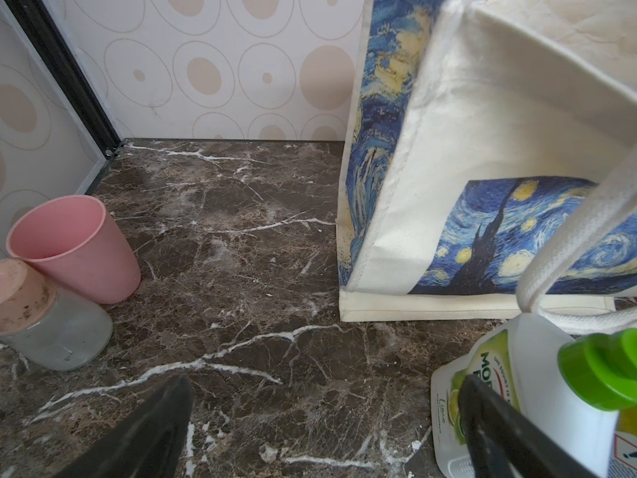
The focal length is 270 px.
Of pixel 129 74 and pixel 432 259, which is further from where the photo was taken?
pixel 129 74

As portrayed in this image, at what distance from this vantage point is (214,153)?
508mm

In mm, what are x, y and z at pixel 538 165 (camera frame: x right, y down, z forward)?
(140, -44, 166)

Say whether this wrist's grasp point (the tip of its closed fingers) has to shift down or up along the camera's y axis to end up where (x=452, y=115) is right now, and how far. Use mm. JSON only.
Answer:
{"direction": "up", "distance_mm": 105}

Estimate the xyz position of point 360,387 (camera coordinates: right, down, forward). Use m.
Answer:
(0.044, 0.146, 0.280)

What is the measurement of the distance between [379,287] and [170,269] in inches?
10.69

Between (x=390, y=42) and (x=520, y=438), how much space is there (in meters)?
0.205

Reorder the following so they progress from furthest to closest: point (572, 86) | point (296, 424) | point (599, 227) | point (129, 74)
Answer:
1. point (129, 74)
2. point (296, 424)
3. point (599, 227)
4. point (572, 86)

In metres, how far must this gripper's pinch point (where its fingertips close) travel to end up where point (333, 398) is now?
0.205

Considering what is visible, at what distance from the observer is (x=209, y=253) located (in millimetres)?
374

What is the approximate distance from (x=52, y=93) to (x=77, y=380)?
442 mm

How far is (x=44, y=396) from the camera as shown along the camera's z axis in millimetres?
267

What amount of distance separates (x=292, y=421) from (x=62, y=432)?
0.686ft

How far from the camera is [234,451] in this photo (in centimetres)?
24.6

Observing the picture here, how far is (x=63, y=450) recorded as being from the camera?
24.3cm

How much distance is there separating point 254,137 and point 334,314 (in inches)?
16.18

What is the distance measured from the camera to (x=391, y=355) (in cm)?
30.0

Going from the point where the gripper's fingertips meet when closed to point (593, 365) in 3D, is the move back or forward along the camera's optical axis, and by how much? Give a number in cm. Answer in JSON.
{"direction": "forward", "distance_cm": 2.6}

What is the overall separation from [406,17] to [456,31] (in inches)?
3.32

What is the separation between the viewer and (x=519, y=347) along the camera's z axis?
0.547 ft

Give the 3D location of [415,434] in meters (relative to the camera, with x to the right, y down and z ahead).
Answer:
(0.094, 0.177, 0.257)

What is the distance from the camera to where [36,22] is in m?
0.394

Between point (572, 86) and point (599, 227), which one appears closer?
point (572, 86)

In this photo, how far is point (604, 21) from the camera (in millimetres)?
220

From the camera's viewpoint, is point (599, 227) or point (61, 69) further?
point (61, 69)

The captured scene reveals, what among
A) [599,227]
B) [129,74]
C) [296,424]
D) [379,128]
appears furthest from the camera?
[129,74]

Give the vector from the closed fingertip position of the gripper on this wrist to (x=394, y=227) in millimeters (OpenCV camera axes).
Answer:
(54, -58, 99)
